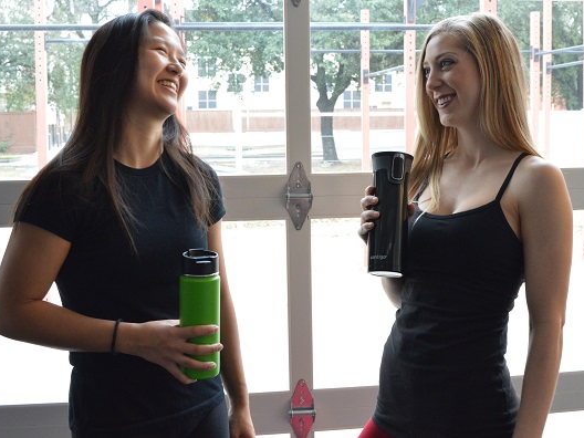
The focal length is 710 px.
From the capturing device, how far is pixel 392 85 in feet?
6.68

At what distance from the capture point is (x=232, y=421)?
4.86 feet

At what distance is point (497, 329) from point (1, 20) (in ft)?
4.84

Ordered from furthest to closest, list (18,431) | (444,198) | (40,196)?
(18,431) → (444,198) → (40,196)

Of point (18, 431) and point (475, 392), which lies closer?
point (475, 392)

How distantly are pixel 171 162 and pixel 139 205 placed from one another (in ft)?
0.49

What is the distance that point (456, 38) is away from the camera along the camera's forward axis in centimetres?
144

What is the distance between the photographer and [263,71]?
1964mm

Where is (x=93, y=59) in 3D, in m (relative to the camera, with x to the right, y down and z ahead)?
(-0.38, -0.31, 1.37)

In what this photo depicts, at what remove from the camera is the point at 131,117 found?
4.58ft

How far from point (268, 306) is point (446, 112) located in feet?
2.68

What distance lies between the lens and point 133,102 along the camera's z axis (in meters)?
1.38

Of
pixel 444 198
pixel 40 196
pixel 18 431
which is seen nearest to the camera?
pixel 40 196

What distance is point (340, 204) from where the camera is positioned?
1932 millimetres

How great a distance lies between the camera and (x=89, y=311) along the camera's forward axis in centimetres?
129

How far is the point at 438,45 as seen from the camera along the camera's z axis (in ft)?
4.78

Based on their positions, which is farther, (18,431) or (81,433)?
(18,431)

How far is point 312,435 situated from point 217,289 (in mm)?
941

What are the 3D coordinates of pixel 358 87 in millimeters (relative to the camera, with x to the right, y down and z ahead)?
(191, -374, 2011)

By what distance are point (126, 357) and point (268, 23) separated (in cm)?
104

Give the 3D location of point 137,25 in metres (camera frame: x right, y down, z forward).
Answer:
(-0.30, -0.38, 1.38)

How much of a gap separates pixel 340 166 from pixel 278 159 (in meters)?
0.17
